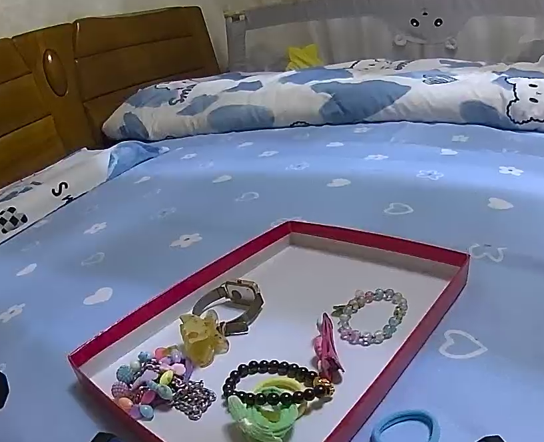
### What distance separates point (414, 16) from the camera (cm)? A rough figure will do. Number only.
148

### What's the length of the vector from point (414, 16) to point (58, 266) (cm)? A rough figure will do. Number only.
158

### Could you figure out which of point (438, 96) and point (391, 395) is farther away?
point (438, 96)

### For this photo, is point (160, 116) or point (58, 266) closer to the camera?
point (58, 266)

